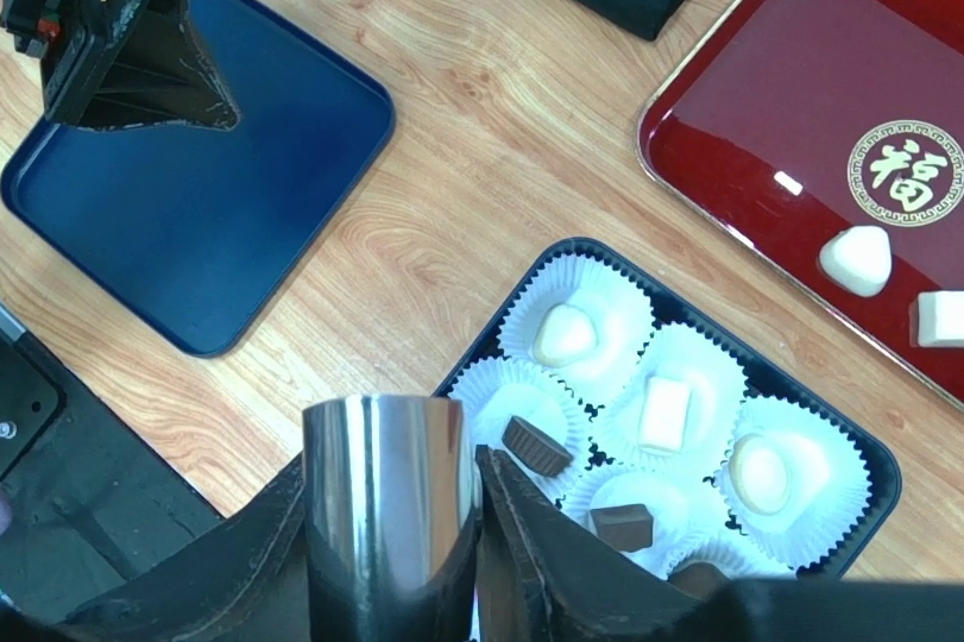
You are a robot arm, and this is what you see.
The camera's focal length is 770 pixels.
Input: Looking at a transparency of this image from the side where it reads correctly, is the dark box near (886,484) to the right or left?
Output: Right
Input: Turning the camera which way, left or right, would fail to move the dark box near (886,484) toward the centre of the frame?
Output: Left
